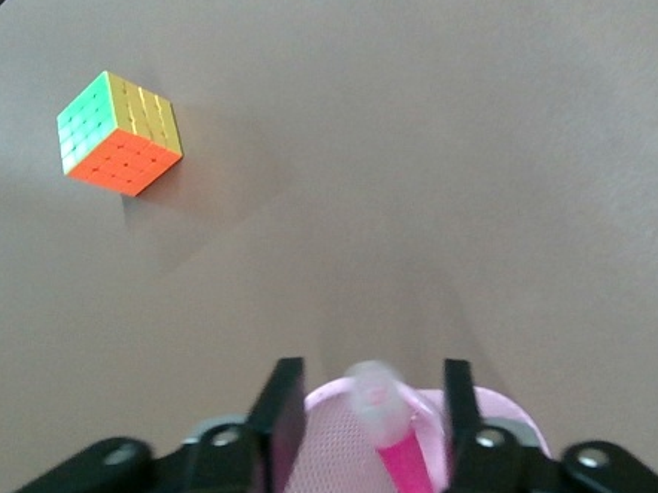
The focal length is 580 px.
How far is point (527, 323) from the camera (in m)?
0.280
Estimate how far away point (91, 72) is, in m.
0.541
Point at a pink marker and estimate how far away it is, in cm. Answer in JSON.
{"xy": [404, 466], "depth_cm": 21.4}
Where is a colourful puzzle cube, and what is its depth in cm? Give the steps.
Position in the image: (121, 134)
Edge pixels: (63, 111), (173, 164)
Size in pixels = √((173 − 63)² + (164 − 111)²) = 122 px
Actual size ≈ 9.0 cm
Distance from the camera = focal length × actual size / size in pixels = 580 × 9.0 / 122 = 42.8 cm
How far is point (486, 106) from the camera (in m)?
0.324
